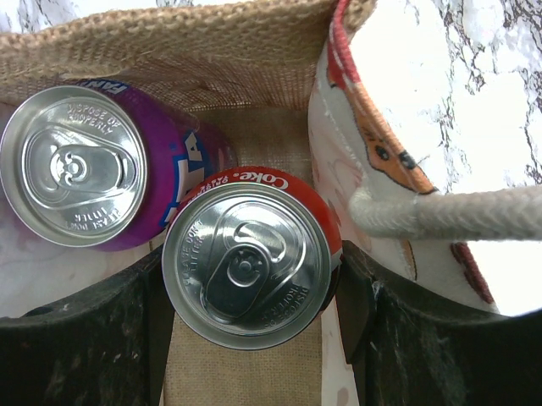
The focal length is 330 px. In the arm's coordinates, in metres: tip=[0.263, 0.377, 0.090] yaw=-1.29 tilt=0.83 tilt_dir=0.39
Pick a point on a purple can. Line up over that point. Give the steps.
Purple can: at (98, 165)
Going straight down, the gripper lands at: (257, 245)
Offset right in the picture ≈ -0.045 m
Offset up in the picture ≈ 0.034 m
Picture right, in the arm's axes = (cos(yaw), sin(yaw)) = (cos(-1.29), sin(-1.29)) = (0.277, -0.961)
Picture up, in the arm's axes = (-sin(yaw), cos(yaw)) = (0.961, 0.277)
Move = offset right × picture right + offset up × picture up = -0.045 × (0.277, -0.961) + 0.034 × (0.961, 0.277) = (0.020, 0.053) m
Target = tip + move = (0.263, 0.377) + (0.020, 0.053) = (0.283, 0.430) m
Distance to move = √(0.020² + 0.053²) = 0.057 m
Lined up already (within 0.02 m)? 0.057 ≥ 0.02, so no
